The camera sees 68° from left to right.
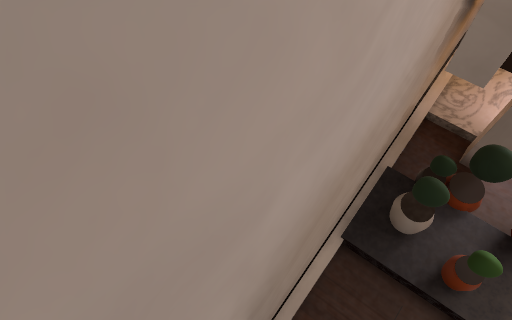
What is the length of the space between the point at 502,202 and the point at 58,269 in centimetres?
292.2

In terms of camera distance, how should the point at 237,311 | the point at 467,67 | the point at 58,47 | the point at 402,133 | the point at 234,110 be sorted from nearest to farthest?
1. the point at 58,47
2. the point at 234,110
3. the point at 237,311
4. the point at 467,67
5. the point at 402,133

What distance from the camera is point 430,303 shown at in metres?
2.342

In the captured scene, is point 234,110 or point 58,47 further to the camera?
point 234,110

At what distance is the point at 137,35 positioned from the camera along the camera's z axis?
224 millimetres

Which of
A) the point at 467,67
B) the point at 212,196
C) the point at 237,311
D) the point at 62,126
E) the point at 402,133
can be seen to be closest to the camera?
the point at 62,126

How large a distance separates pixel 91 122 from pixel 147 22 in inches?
2.70

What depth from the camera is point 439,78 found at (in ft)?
9.481

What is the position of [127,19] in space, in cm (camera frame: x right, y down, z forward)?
(-7.1, -7.8, 21.2)

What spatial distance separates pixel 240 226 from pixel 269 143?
175 millimetres

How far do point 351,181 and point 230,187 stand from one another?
57.13 inches

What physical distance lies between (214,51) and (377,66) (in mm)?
657

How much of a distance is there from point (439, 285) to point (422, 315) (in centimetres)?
22.6

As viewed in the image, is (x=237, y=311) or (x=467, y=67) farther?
(x=467, y=67)

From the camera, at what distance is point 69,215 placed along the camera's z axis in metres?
0.260

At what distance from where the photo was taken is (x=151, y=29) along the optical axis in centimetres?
23.1

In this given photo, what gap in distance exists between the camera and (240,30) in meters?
0.313

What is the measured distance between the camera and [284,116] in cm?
51.9

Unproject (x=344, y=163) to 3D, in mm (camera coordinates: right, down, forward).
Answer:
(298, 12, 1289)

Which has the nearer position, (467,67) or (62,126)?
(62,126)

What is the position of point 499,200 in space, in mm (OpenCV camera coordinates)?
(1642, 273, 2581)

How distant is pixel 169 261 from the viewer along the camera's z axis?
456 millimetres

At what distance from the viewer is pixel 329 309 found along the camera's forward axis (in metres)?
2.379
